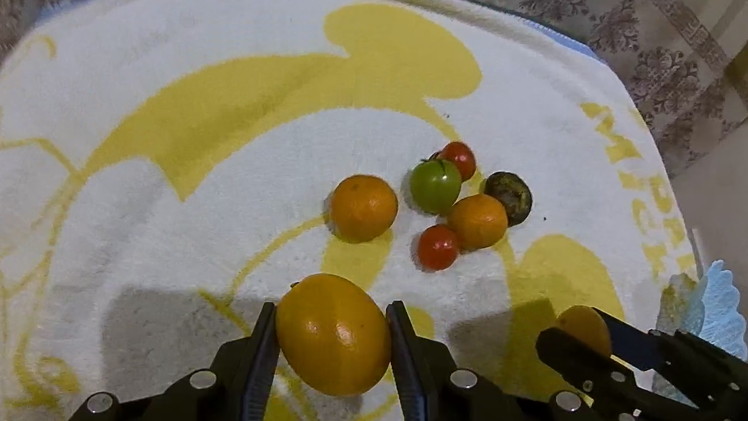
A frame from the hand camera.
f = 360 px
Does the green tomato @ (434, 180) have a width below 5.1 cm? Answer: Yes.
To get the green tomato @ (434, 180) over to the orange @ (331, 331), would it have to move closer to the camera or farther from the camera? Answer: Closer.
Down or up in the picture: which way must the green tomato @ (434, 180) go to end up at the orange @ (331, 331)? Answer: Down.
